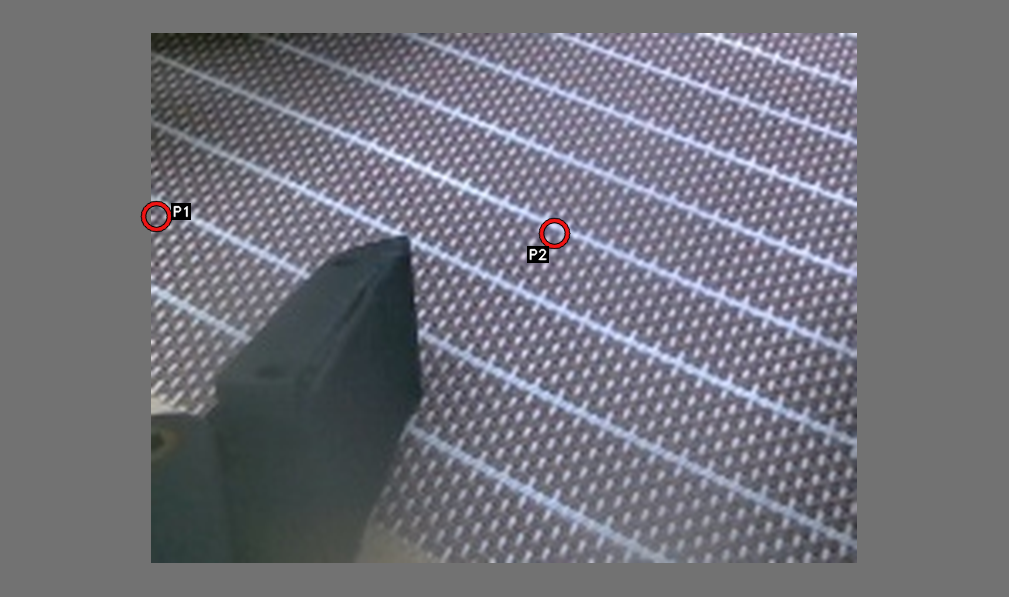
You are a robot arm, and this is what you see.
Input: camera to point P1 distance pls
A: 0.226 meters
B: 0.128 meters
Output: B: 0.128 meters
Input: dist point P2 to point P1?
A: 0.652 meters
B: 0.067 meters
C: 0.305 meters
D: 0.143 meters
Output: B: 0.067 meters
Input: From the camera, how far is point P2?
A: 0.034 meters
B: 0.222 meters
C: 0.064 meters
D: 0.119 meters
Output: D: 0.119 meters
